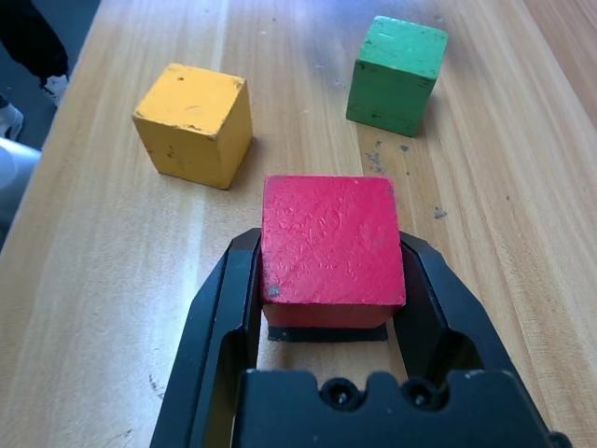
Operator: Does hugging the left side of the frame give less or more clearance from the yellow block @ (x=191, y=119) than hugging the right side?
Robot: less
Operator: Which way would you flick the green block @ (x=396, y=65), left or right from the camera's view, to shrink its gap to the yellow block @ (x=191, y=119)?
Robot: left
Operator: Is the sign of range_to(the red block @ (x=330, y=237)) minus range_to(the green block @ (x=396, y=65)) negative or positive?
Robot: negative
